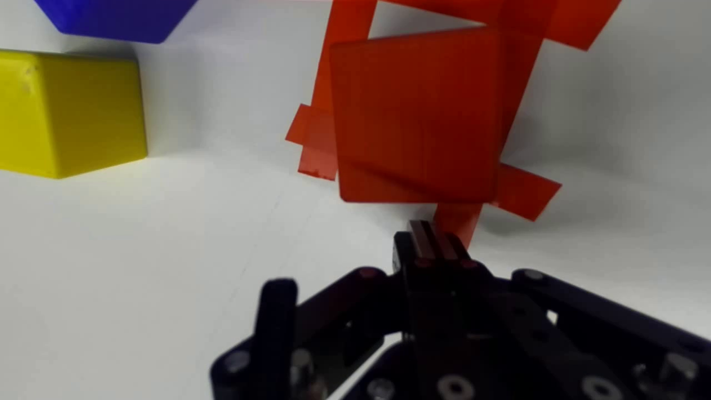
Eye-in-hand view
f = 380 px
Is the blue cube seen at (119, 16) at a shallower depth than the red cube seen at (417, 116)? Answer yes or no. No
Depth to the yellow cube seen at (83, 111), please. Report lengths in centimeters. 16.2 centimeters
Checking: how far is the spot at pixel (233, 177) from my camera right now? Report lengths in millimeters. 191 millimeters
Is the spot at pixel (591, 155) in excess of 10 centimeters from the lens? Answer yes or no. Yes
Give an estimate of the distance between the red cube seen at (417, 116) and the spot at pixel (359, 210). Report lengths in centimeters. 7.6 centimeters
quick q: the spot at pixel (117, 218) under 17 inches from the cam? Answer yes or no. Yes
